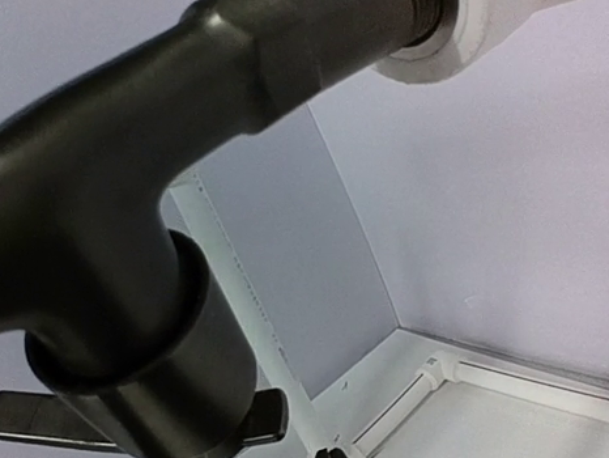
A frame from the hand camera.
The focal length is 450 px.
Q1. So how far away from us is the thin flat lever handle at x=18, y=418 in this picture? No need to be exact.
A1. 0.09m

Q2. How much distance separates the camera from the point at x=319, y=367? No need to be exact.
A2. 0.61m

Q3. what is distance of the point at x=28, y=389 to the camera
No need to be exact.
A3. 0.41m

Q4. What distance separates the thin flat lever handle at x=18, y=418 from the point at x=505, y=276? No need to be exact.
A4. 0.48m

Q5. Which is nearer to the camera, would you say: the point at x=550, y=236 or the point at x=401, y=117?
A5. The point at x=550, y=236

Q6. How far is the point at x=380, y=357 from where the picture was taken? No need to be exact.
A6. 0.61m

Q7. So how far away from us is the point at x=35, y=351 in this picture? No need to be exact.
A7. 0.07m

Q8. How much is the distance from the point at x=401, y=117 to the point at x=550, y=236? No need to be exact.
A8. 0.20m

